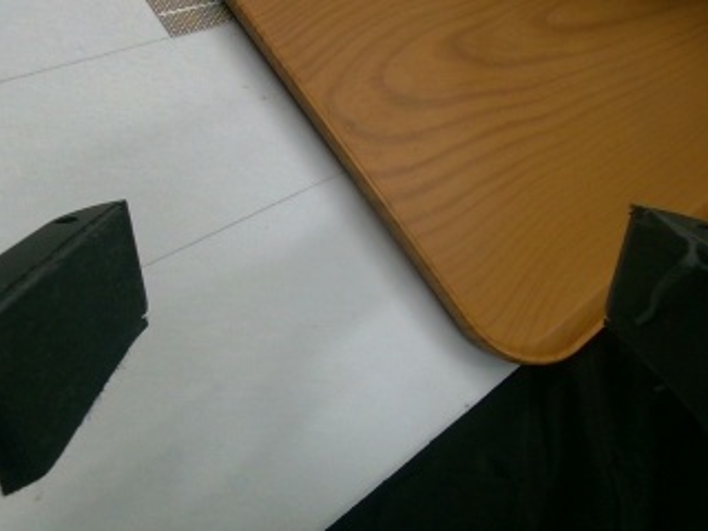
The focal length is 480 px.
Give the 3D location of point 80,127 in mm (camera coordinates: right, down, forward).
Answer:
(-104, -52, 178)

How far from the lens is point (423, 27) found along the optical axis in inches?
9.72

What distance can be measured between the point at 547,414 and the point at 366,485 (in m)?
0.098

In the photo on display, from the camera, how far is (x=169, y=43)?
205 millimetres

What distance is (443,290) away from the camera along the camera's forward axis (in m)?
0.188

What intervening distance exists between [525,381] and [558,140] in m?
0.124

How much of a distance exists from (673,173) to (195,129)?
0.247 m

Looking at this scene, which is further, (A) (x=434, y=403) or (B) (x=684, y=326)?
(A) (x=434, y=403)

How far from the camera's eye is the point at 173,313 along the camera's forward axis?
0.530ft

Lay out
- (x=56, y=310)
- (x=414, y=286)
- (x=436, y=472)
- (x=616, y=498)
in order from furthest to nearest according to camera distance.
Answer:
1. (x=616, y=498)
2. (x=414, y=286)
3. (x=436, y=472)
4. (x=56, y=310)

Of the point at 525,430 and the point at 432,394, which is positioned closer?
the point at 432,394

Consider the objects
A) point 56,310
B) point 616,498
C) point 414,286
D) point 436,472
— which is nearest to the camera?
point 56,310

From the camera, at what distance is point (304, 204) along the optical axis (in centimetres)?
19.4

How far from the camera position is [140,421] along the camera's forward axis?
0.479 ft

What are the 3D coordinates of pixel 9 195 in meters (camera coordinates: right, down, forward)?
(-0.118, -0.024, 0.160)

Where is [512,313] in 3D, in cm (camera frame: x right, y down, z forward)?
(6.5, 2.0, 19.9)

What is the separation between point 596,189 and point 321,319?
157 mm

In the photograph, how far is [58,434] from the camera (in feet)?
0.216

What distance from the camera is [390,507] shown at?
16.1 cm

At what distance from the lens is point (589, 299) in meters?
0.212

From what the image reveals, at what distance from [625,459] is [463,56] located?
0.211 metres

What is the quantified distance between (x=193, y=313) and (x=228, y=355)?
0.019 meters

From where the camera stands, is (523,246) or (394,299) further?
(523,246)
